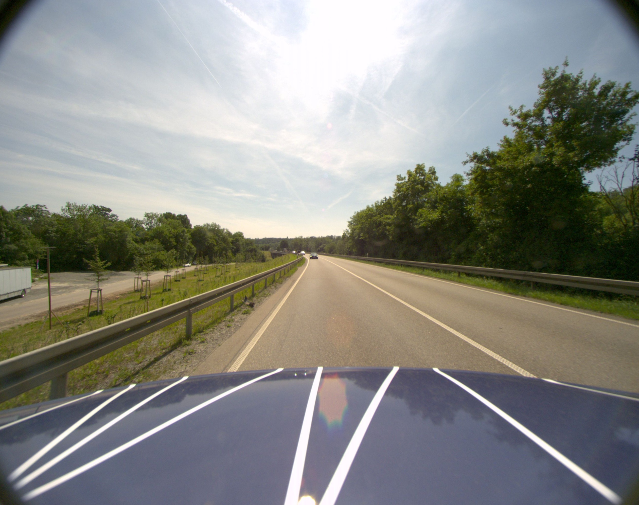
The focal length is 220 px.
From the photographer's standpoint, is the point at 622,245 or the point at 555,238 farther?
the point at 555,238

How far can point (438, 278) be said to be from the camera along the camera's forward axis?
1270cm

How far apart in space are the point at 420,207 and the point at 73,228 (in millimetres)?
82808

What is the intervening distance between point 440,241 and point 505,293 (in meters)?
12.2

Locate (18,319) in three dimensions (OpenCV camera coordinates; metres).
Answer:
(-21.97, 4.65, 16.30)

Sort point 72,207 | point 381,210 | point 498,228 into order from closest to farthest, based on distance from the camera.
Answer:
point 498,228
point 381,210
point 72,207

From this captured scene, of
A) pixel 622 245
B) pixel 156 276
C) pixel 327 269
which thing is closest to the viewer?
pixel 622 245

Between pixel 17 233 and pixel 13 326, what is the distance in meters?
39.2

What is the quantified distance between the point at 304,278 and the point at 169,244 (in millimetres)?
75398

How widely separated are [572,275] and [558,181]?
151 inches

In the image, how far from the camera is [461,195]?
15.8m

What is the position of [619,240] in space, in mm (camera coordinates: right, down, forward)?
(10534, -527, 7918)

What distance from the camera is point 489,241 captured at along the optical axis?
47.0 feet

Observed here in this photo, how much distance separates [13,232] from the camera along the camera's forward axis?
126 ft

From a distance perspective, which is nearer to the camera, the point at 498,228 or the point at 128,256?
the point at 498,228

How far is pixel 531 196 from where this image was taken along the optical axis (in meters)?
9.77

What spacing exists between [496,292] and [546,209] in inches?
159

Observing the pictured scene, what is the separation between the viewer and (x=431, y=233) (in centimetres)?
2089

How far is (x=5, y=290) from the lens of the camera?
69.0 ft

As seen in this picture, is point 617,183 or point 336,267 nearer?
point 617,183

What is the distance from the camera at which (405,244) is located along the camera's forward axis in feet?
82.4

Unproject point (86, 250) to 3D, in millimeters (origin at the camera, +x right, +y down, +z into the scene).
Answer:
(-62429, -1184, 59692)

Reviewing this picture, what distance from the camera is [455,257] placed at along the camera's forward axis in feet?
52.7
